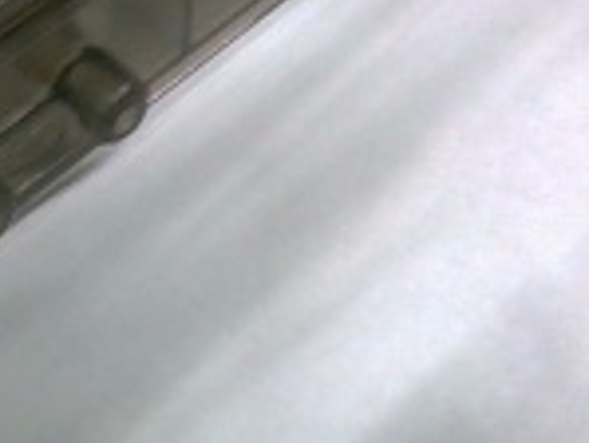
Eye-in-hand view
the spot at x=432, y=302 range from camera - 13.5 centimeters.
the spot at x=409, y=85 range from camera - 15.4 centimeters.
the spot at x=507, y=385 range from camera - 13.0 centimeters.
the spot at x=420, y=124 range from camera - 15.0 centimeters.
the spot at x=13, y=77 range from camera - 11.1 centimeters.
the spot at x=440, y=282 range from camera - 13.7 centimeters.
